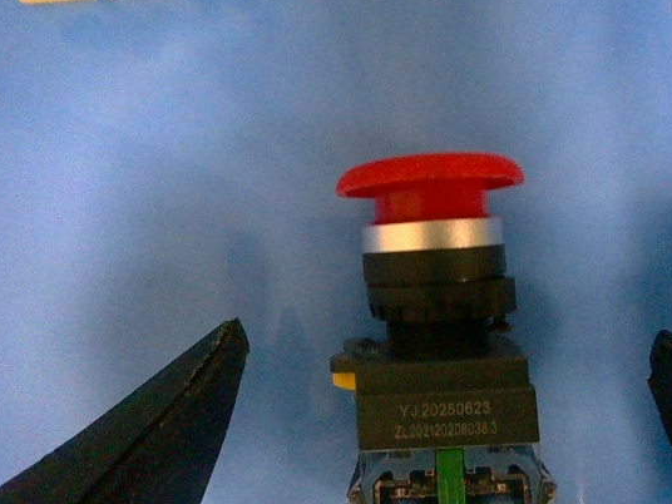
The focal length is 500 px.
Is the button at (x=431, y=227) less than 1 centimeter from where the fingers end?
no
